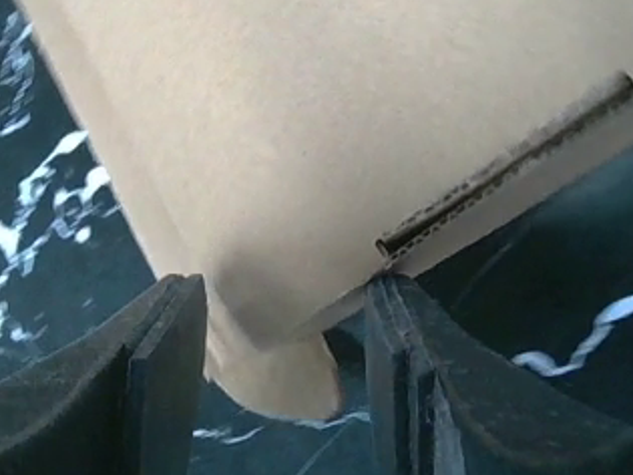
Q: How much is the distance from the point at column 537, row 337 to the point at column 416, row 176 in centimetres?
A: 3.9
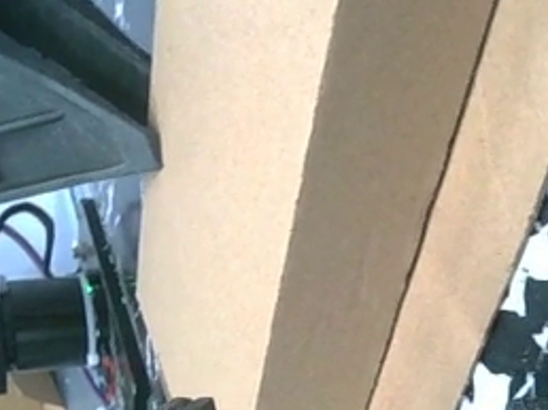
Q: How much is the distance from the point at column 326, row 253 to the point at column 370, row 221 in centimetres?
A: 1.2
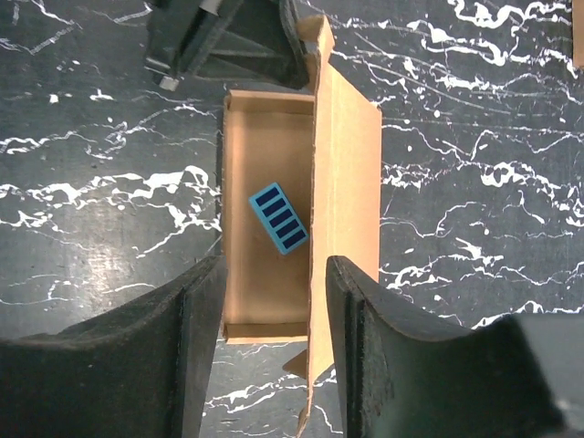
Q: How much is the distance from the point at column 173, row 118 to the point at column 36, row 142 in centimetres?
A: 10.7
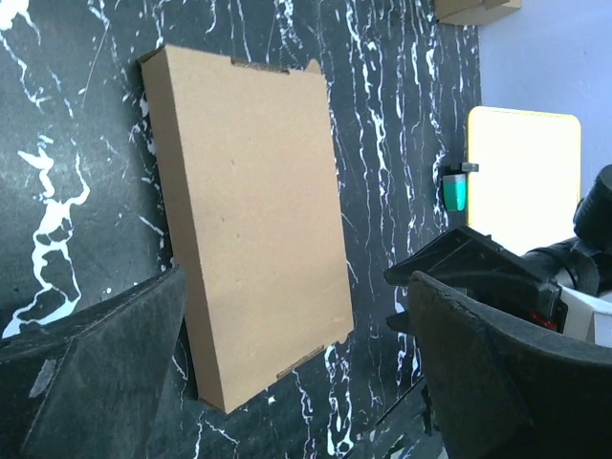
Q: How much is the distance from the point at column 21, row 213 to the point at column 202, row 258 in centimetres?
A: 8.3
